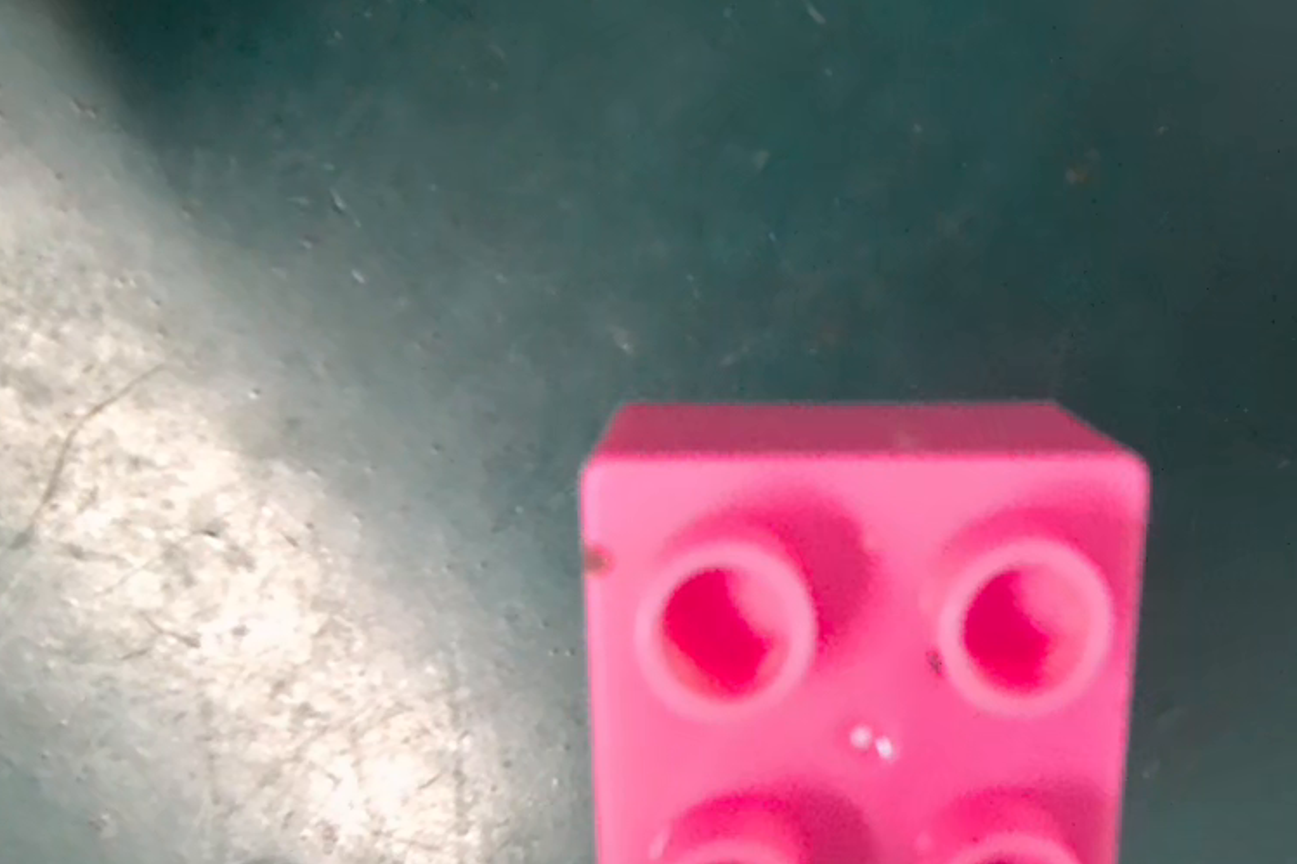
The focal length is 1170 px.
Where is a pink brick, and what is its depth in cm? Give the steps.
Position in the image: (855, 573)
Opposite edges: (592, 703), (1127, 703)
Apparent size = 1127 - 592 = 535 px
Actual size ≈ 3.1 cm
Distance from the camera = focal length * actual size / apparent size = 1170 * 3.1 / 535 = 6.8 cm
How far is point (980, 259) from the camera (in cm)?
15.9
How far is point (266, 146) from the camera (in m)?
0.151
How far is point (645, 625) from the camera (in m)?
0.062
